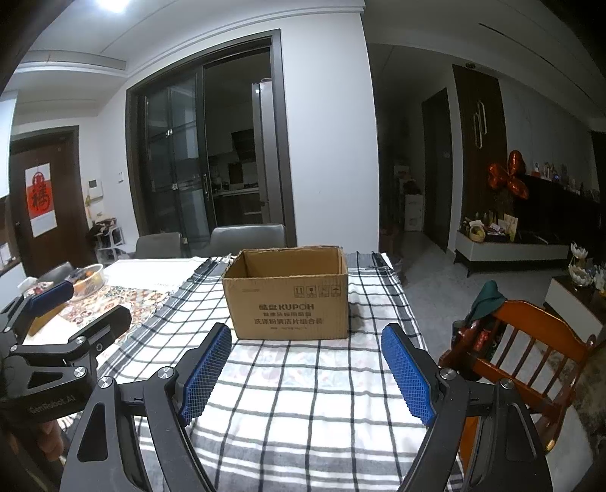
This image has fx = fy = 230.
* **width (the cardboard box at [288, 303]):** 23.1 cm
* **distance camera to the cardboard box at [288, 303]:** 42.3 cm
